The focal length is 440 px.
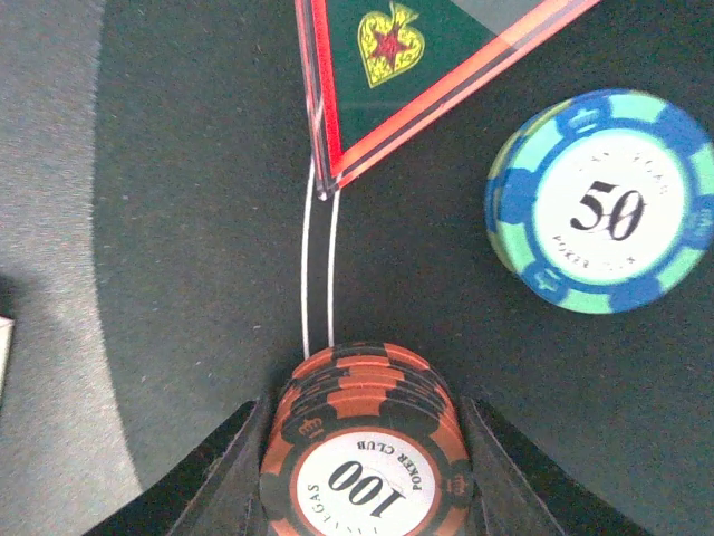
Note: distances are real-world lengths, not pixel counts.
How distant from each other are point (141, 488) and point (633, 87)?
5.52 inches

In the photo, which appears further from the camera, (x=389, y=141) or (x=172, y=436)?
(x=172, y=436)

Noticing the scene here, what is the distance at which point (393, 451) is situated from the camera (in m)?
0.078

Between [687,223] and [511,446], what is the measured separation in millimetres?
52

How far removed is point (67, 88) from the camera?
0.087 meters

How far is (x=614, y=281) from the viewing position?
8.2 cm

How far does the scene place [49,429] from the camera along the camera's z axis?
10.5 centimetres

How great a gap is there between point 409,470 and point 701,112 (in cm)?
8.9

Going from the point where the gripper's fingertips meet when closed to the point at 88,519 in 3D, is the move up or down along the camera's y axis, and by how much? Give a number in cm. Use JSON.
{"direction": "down", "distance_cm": 3.0}

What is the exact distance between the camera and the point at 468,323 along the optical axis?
95mm

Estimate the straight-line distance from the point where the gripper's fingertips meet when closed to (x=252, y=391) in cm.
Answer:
2.6

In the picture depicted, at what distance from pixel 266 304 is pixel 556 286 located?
0.193 feet

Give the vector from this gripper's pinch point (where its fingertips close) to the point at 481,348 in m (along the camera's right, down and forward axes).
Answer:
(0.026, -0.016, 0.001)

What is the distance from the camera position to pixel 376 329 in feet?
0.313

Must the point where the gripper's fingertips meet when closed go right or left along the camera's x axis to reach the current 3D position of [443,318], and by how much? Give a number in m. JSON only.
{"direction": "right", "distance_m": 0.017}

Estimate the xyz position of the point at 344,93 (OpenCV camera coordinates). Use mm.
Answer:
(-2, -33, 80)

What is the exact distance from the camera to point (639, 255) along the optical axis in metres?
0.080

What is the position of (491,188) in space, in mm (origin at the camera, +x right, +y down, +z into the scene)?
(27, -16, 85)

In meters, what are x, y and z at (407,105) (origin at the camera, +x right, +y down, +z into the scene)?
(0.010, -0.030, 0.081)

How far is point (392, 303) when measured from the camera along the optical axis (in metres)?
0.094

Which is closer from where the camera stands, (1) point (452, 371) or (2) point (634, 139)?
(2) point (634, 139)

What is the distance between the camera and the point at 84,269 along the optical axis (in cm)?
9.6

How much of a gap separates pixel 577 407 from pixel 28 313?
0.127m

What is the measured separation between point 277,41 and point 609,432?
112 millimetres
